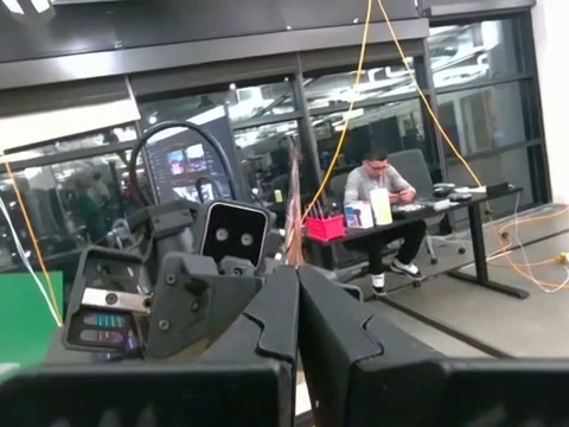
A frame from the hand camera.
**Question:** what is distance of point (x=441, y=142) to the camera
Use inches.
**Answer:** 176

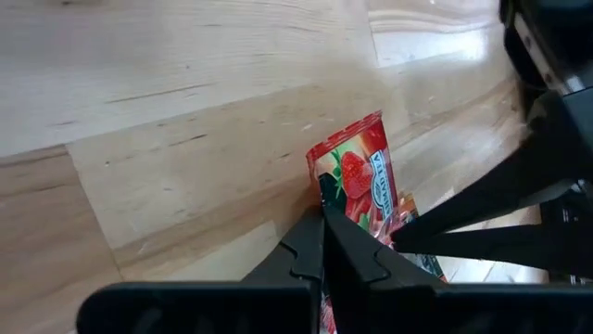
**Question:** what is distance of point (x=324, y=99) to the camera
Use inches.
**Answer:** 5

